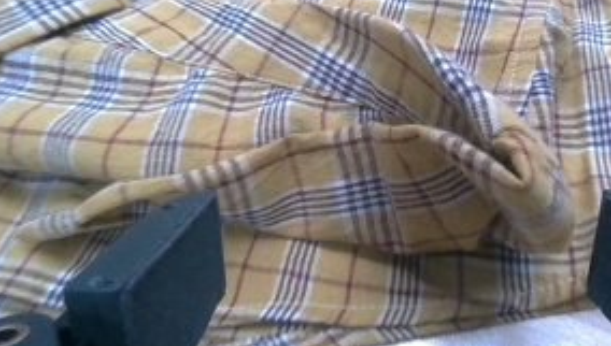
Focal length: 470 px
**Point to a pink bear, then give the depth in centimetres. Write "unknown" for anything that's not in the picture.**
unknown

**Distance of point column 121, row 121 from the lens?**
16.0 centimeters.

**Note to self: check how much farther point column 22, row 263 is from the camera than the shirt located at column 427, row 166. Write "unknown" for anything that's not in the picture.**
My estimate is 3.5 centimeters.

